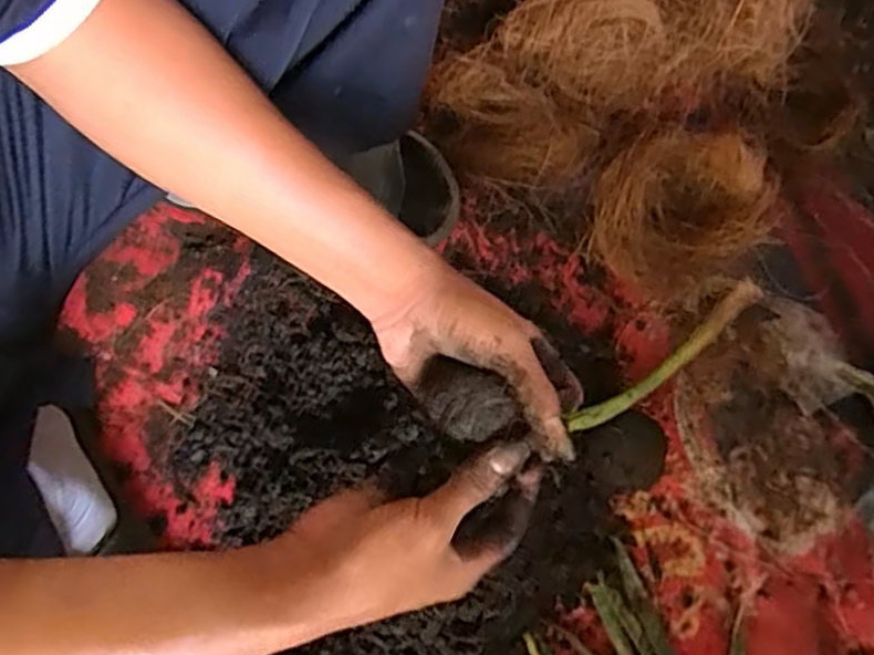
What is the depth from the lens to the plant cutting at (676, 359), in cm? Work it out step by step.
Opposite edges: (574, 434), (758, 287)
Physical span parallel to the image plane: about 12.3 cm
Span in pixels = sqrt((758 - 574)^2 + (434 - 287)^2) = 236 px
Focal length: about 780 px
Depth = focal length * physical span / span in pixels = 780 * 12.3 / 236 = 40.7 cm
